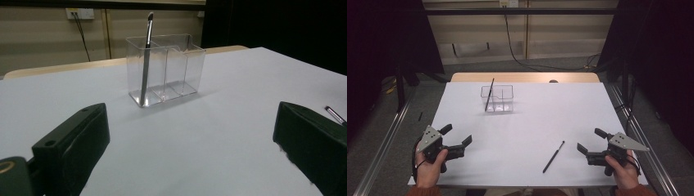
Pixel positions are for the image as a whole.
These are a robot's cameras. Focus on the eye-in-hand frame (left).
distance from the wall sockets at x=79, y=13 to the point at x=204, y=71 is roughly 115.5 cm
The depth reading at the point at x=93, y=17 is 126.7 cm.
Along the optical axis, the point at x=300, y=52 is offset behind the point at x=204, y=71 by 58.0 cm.
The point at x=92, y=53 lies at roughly 138.7 cm from the camera.
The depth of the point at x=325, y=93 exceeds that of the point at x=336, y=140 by 34.2 cm.
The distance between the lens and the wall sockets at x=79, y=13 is 119.9 cm.
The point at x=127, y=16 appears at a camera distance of 141.7 cm.
